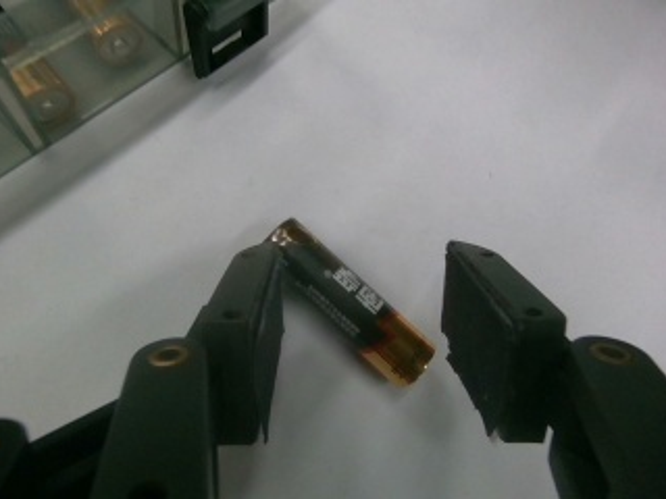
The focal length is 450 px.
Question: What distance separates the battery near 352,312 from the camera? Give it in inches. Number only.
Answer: 4.3

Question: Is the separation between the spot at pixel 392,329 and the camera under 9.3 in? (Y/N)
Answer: Y

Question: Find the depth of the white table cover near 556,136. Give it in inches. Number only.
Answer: 6.4

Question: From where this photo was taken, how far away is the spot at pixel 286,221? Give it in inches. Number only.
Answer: 4.6

